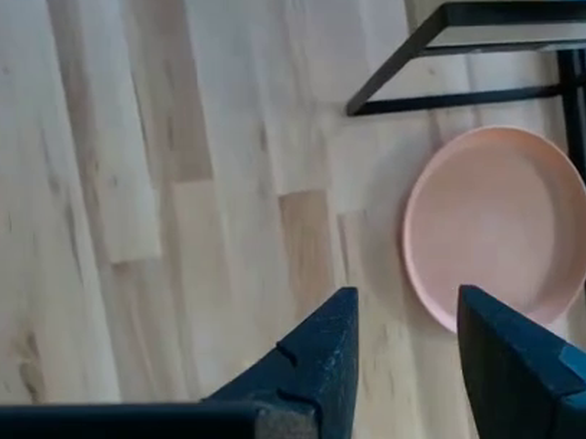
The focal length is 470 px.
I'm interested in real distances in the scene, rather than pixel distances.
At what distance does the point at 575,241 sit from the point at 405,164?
0.181m

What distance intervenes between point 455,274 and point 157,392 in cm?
25.3

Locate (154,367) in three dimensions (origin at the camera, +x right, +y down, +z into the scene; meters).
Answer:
(-0.098, 0.108, 0.356)

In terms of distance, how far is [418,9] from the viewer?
23.0 cm

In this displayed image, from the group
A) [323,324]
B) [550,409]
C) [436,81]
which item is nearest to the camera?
[550,409]

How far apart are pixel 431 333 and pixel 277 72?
249 mm

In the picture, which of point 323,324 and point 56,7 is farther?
point 56,7

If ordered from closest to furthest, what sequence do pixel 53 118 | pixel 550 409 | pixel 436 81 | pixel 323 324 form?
pixel 550 409 → pixel 323 324 → pixel 53 118 → pixel 436 81

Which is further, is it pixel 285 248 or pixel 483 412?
pixel 285 248

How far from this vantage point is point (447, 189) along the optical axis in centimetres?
38.8

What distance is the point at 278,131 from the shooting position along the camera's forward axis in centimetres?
36.8

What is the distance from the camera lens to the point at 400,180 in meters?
0.383

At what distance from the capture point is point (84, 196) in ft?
1.143

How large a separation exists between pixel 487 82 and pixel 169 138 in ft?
0.885

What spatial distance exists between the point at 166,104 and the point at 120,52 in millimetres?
46

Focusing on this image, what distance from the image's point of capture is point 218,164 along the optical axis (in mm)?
362

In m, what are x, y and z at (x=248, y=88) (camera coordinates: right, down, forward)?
(-0.032, -0.099, 0.364)

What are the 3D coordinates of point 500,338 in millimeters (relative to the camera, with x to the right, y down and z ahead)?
(35, 20, 73)

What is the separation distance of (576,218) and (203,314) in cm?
33.8

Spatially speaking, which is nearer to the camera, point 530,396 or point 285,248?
point 530,396

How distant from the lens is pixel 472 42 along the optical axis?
0.221 metres

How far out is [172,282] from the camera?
35.7 cm

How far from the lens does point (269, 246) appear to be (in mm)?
368
